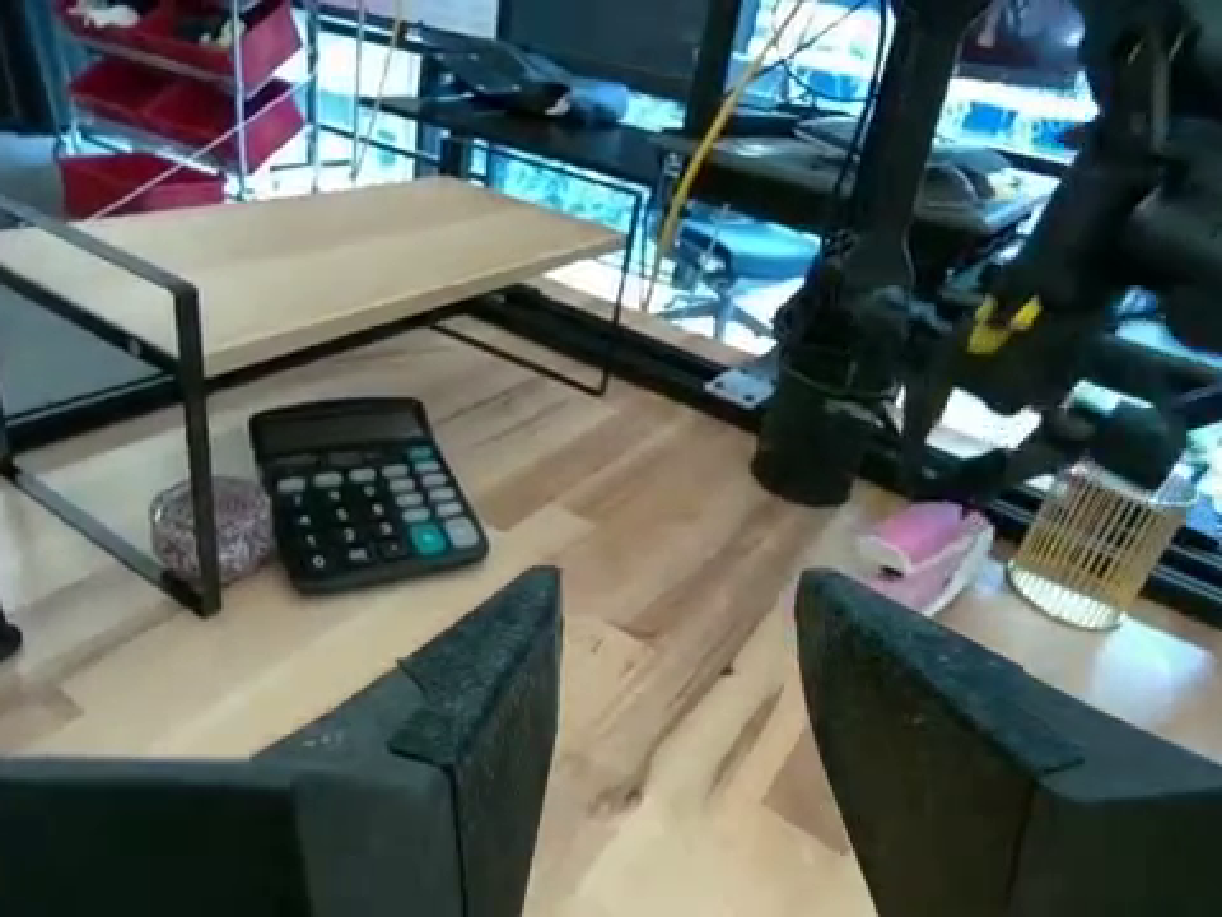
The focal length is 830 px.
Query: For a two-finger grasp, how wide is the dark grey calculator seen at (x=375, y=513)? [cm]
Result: 11.4 cm
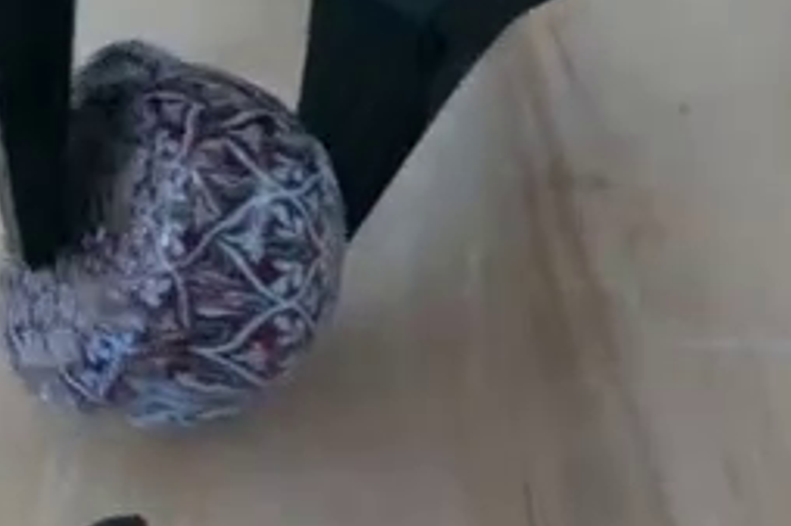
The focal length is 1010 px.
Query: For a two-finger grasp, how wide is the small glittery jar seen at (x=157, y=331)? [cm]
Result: 3.8 cm
